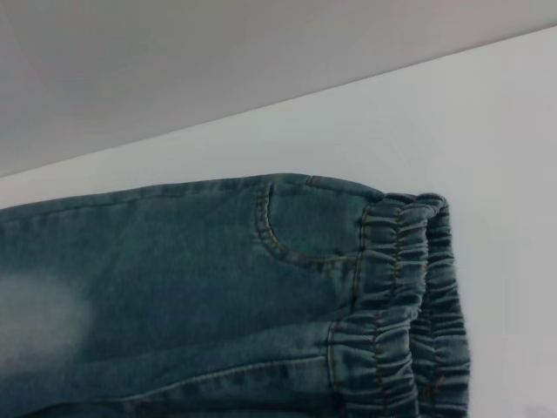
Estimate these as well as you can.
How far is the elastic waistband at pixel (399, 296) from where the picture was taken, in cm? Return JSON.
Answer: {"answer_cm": 29.8}
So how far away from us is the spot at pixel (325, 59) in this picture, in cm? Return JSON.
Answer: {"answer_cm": 42.8}
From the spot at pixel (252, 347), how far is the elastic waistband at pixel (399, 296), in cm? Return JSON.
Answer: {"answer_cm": 8.7}
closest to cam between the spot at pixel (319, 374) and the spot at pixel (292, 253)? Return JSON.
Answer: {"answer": "spot at pixel (319, 374)"}
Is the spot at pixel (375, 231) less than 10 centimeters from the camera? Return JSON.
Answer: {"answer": false}
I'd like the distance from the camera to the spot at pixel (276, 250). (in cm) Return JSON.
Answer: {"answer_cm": 35.7}
